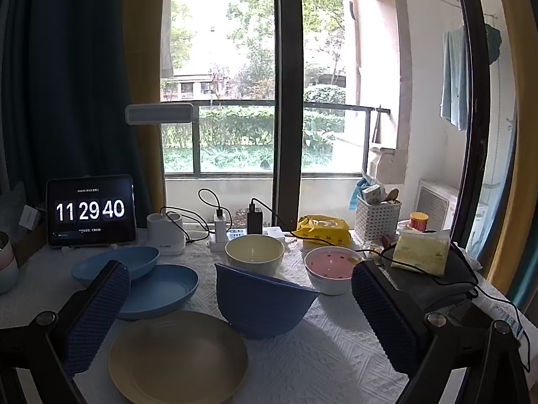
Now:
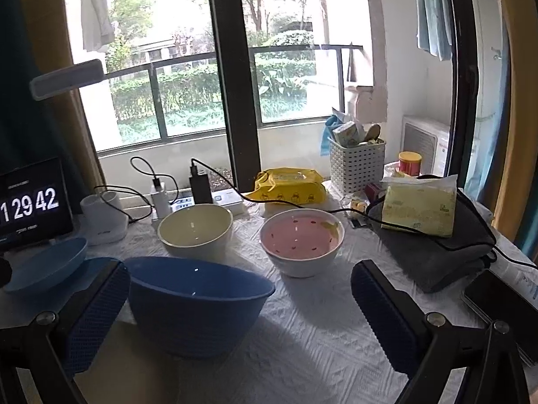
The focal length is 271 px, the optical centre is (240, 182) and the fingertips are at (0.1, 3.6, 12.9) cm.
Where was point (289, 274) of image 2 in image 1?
[322, 292]
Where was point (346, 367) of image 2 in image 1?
[362, 354]
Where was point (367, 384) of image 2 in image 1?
[377, 365]
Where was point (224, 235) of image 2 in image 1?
[279, 258]
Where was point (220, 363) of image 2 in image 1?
[274, 346]
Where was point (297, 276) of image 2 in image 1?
[328, 294]
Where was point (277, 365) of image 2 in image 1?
[314, 349]
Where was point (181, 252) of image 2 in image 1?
[246, 267]
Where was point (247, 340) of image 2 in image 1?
[293, 333]
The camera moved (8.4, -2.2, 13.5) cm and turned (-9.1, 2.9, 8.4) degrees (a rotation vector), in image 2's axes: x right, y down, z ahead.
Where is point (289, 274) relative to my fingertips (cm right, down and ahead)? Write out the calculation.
Same point in image 1: (322, 292)
Lens distortion: too large to triangulate
Depth by eye ≈ 34.3 cm
Right of the camera ≈ 6.5 cm
Down from the camera ≈ 12.2 cm
Offset = (right, down, depth) − fingertips = (6.5, 12.2, 34.3) − (0.1, 3.6, 12.9) = (6.4, 8.6, 21.4) cm
If I closed now, would that point be between the fingertips? no
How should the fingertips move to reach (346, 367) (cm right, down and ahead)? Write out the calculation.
Same point in image 1: (362, 354)
Lens distortion: noticeable, but triangulation still works here
Without the rotation = (362, 354) rotated by (9.1, -2.9, -8.4) degrees = (356, 280)
Disparity in y = 280 − 367 = -87 px
Pixels from centre = 280 − 182 = 98 px
Depth = (focal length × move down − pixels from centre × move ahead) ÷ disparity = (271 × (-2.2) − 98 × 13.5) ÷ (-87) = (-596.2 − 1323) ÷ (-87) = -1919.2 ÷ (-87) = 22.1 cm
Right of the camera ≈ 11.2 cm
Down from the camera ≈ 19.6 cm
Offset = (right, down, depth) − fingertips = (11.2, 19.6, 22.1) − (0.1, 3.6, 12.9) = (11.1, 16.0, 9.2) cm
If I closed now, would that point be between the fingertips? no
